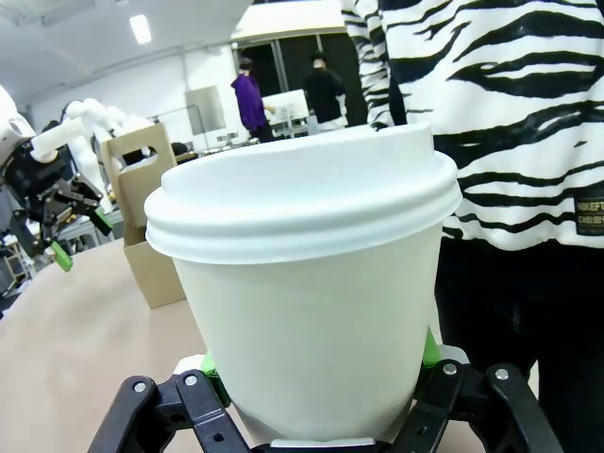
Depth check: which is nearer the camera, the point at (x=125, y=126) or the point at (x=190, y=51)? Tell me briefly. Answer: Should be the point at (x=125, y=126).
If you measured from the camera, would the point at (x=92, y=272) or the point at (x=211, y=52) be closer? Tell me briefly. Answer: The point at (x=92, y=272) is in front.
Which one is farther, camera-wise: the point at (x=39, y=433) or the point at (x=241, y=405)? Tell me briefly. Answer: Looks like the point at (x=39, y=433).
How far does the point at (x=40, y=420) lie from the point of view of this shot in mm? Tell me briefly. Answer: The depth is 233 mm.
how far is the point at (x=40, y=420) from the point at (x=190, y=51) in real life
In mm, please. Tell me briefly. Answer: approx 6417 mm
